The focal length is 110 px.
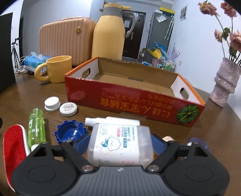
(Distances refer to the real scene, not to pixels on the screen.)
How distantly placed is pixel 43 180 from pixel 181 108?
25.4 cm

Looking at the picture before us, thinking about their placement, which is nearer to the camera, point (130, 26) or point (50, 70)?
point (50, 70)

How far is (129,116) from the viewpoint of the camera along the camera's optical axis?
9.95 inches

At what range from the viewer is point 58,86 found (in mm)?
319

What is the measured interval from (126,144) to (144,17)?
15.984ft

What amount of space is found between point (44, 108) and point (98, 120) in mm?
153

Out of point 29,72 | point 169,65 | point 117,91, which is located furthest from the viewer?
point 169,65

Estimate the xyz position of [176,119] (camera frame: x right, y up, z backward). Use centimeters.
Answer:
(13.2, -2.5, -24.2)

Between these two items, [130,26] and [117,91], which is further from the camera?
[130,26]

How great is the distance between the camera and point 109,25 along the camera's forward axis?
35.3cm

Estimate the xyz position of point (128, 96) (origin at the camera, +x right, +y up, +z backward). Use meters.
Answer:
(0.014, 0.025, -0.221)

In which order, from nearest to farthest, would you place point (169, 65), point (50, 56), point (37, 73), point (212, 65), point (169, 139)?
point (169, 139) < point (37, 73) < point (50, 56) < point (212, 65) < point (169, 65)

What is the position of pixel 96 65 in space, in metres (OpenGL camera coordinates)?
(-0.093, 0.169, -0.402)

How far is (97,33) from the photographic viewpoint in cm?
37.7

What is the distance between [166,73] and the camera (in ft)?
1.305

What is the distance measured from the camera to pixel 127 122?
195mm

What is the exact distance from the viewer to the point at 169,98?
0.211 m

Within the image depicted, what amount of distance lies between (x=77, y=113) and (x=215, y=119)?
0.452 m

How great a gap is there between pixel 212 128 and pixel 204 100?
215 mm

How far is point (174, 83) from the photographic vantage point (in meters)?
0.398

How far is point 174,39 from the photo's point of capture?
6.456 feet

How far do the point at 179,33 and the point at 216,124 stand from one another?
7.136 feet

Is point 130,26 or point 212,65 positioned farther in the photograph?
point 130,26
